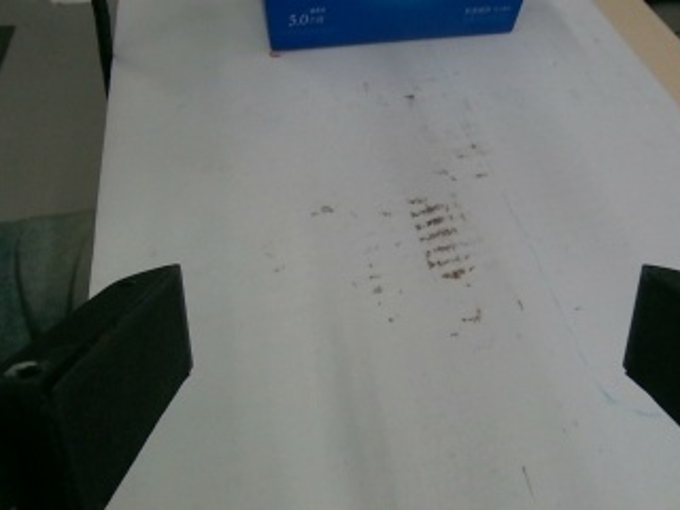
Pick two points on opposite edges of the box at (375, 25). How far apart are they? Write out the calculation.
Actual span ~ 24.2 cm
Opposite edges: (268, 25), (513, 25)
Apparent span = 513 - 268 = 245 px
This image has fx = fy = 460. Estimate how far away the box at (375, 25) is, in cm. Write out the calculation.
Distance = focal length * actual span / apparent span = 460 * 24.2 / 245 = 45.4 cm
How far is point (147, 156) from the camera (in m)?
0.363
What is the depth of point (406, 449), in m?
0.258
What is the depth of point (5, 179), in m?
1.146
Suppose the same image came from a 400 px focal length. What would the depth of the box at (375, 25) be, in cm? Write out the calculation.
Distance = focal length * actual span / apparent span = 400 * 24.2 / 245 = 39.5 cm
